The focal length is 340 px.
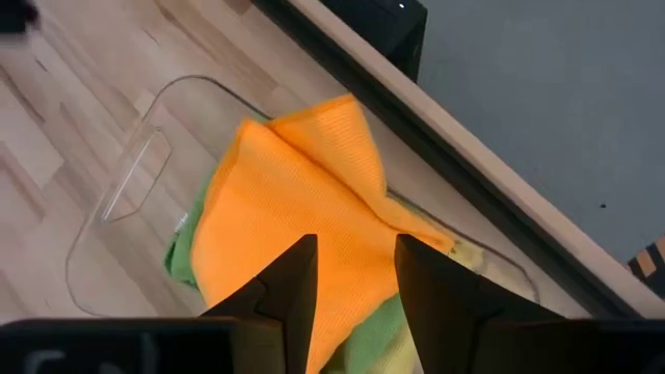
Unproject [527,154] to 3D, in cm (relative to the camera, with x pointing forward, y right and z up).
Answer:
(102.9, 61.5, 10.6)

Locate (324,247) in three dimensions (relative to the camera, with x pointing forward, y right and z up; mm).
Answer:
(234, -2, -41)

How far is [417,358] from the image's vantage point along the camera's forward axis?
0.251 meters

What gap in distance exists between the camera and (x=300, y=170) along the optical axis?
215 millimetres

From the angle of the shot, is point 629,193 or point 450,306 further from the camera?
point 629,193

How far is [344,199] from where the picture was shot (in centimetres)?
21.9

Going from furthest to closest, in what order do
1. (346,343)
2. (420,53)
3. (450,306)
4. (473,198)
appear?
(420,53) > (473,198) > (346,343) > (450,306)

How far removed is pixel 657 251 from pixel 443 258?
4.110 feet

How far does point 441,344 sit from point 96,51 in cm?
43.1

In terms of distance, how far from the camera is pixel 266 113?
31.2cm

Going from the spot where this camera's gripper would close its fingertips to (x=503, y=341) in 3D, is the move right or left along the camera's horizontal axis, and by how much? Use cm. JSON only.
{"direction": "right", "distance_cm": 1.7}

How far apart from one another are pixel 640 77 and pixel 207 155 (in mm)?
1276

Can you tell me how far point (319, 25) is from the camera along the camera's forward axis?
0.972ft

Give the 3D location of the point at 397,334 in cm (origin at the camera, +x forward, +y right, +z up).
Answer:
(23.9, 5.0, -10.4)

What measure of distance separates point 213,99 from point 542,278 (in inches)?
12.75

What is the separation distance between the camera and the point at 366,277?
0.226 metres

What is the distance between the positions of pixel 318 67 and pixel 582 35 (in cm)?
113.4

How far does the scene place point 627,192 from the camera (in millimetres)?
969

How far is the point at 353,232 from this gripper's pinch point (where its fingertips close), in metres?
0.120

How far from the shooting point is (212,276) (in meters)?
0.254

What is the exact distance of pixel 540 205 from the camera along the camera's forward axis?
25.7 centimetres

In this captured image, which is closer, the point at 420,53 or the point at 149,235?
the point at 149,235

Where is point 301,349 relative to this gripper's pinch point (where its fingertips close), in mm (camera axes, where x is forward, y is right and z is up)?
(-32, -16, -18)

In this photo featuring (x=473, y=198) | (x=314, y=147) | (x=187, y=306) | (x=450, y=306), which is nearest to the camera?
(x=450, y=306)

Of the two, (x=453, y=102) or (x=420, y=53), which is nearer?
(x=420, y=53)

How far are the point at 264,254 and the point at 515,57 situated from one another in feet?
3.722

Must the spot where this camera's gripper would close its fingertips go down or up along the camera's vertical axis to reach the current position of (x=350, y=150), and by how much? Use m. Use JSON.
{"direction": "up", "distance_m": 0.040}
